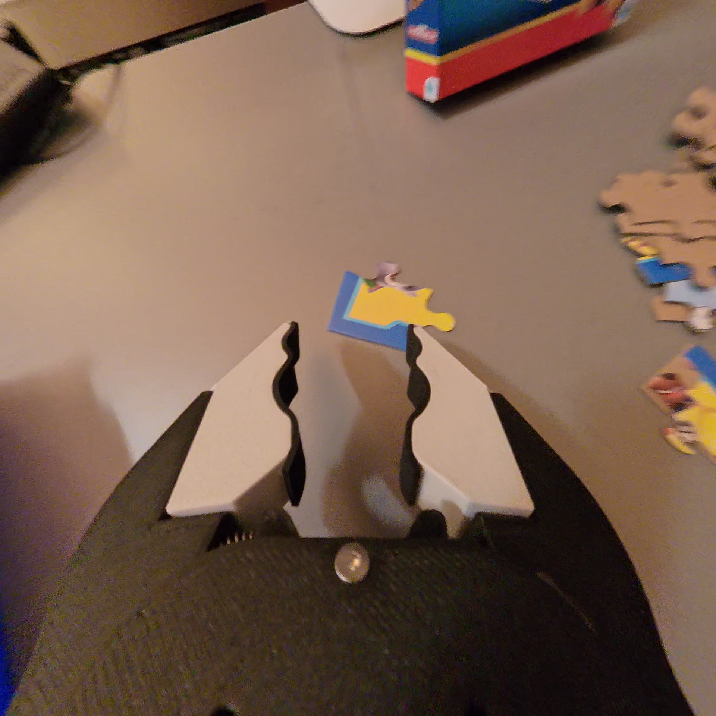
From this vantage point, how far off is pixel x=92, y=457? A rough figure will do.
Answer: ~16 cm.
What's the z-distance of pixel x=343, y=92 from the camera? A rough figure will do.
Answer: ~24 cm.
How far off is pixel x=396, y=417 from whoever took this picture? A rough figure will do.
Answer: ~17 cm.
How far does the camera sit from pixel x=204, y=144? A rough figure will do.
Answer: ~22 cm.
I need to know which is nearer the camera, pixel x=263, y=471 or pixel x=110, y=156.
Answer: Pixel x=263, y=471.
